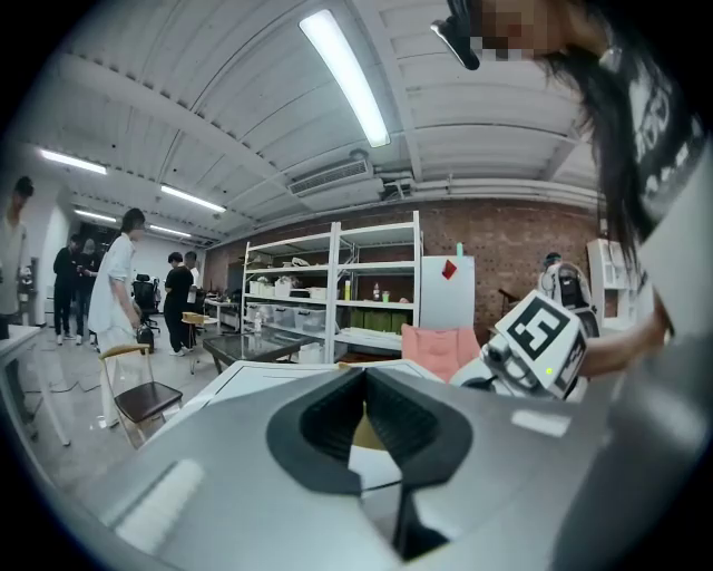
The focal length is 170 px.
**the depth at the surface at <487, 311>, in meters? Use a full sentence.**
Relative to the camera, the surface at <487, 311> sits at a depth of 1.908 meters.

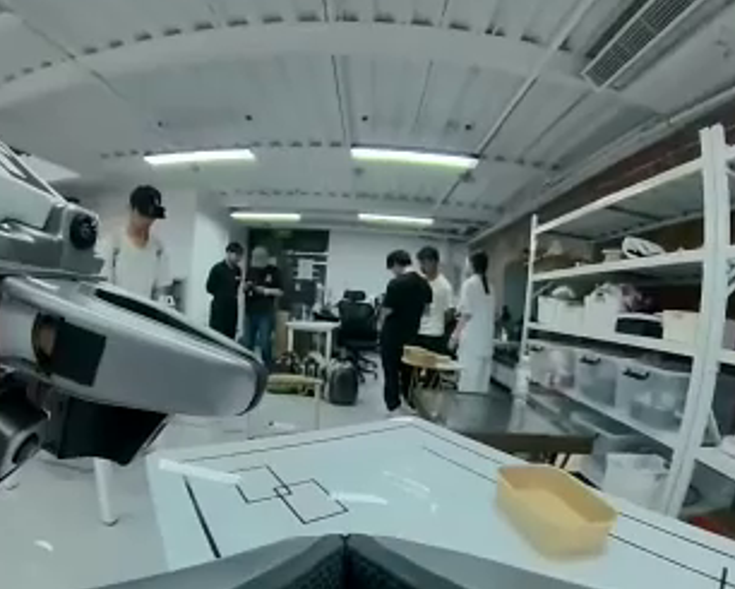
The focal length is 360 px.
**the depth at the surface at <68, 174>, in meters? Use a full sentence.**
Relative to the camera, the surface at <68, 174> sits at a depth of 4.576 meters.

